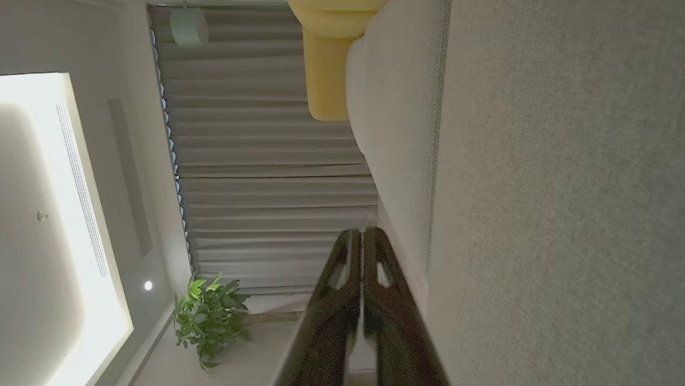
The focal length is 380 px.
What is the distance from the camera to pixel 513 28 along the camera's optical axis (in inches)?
8.61

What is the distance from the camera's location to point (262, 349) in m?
3.50

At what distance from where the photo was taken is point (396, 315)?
0.07 m

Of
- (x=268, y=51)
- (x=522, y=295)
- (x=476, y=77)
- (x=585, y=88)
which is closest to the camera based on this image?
(x=585, y=88)

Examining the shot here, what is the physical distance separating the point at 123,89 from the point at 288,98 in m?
1.46

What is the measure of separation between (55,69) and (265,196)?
6.481 ft

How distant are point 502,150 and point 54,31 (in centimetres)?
338.3

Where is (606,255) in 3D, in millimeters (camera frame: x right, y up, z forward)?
(106, -25, 146)

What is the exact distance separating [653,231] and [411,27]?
575mm

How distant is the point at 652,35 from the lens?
0.410 feet

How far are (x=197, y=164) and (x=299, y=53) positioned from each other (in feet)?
4.89

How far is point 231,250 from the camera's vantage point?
4.17m

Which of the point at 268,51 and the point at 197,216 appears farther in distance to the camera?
the point at 197,216

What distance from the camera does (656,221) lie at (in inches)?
4.90

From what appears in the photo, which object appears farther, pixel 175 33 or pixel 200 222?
pixel 200 222

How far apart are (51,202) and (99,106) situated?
978 millimetres

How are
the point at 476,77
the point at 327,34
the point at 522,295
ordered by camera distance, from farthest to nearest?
1. the point at 327,34
2. the point at 476,77
3. the point at 522,295

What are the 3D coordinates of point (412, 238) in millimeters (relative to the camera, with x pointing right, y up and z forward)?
(127, -82, 683)

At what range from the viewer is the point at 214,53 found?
3.58 metres

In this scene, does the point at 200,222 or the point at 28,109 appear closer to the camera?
the point at 28,109

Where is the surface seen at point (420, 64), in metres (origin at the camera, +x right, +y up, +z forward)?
(0.119, 0.196, 0.585)

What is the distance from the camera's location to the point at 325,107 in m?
3.05

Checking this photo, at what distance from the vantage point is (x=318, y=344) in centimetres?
6.7
